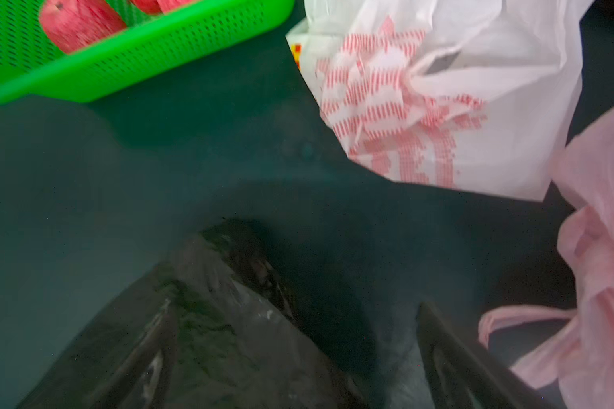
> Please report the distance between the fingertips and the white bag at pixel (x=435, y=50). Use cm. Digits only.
21.0
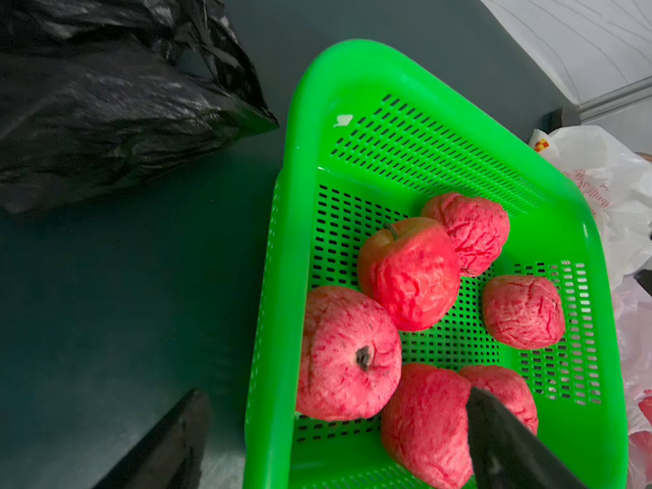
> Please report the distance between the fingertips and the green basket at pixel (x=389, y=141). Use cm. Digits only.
18.4
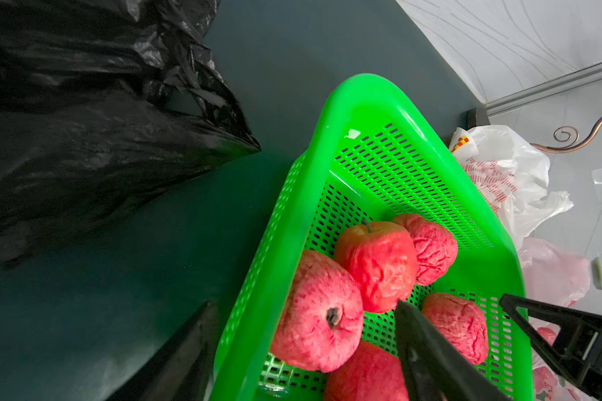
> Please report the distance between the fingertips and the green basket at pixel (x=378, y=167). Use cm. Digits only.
16.0
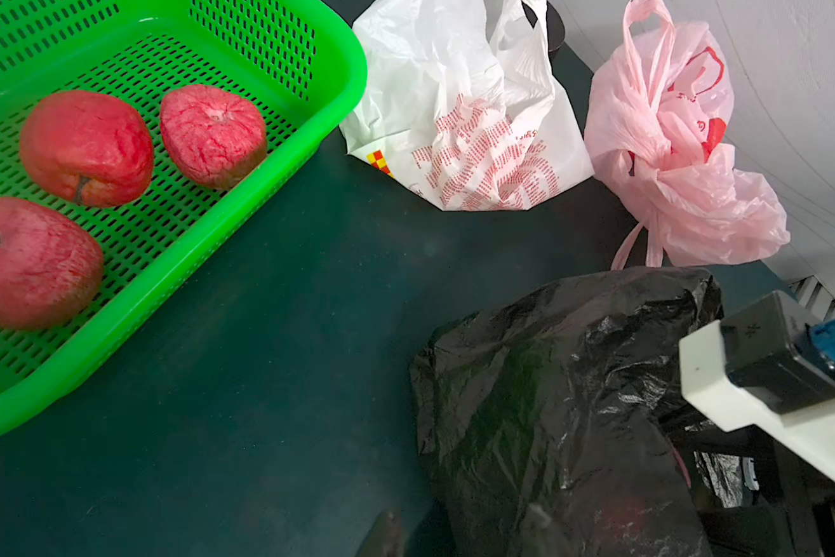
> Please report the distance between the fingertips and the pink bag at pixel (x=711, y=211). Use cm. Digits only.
36.5
